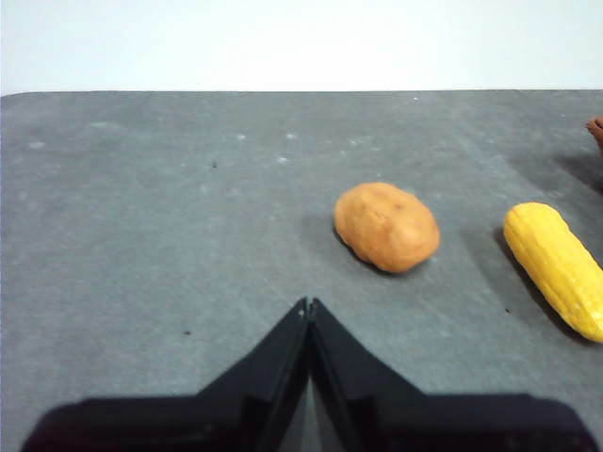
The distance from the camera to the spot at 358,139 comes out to 55 cm.
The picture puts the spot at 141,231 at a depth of 36 cm.
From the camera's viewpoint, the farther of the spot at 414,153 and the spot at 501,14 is the spot at 501,14.
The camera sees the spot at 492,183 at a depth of 46 cm.
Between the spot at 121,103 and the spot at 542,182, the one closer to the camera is the spot at 542,182.
